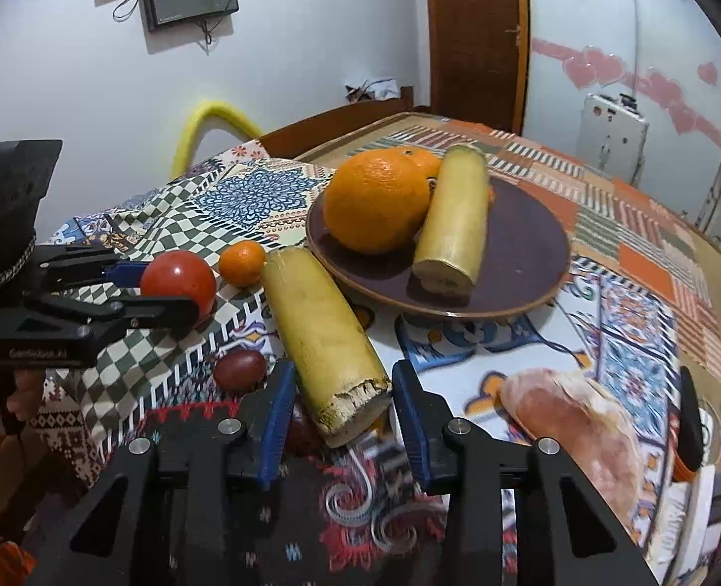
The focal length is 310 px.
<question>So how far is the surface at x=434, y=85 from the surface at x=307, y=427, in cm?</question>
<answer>298.5</answer>
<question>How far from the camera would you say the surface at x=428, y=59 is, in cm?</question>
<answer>211.2</answer>
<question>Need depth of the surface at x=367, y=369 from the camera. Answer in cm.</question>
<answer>11.2</answer>
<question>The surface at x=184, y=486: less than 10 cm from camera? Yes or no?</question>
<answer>yes</answer>
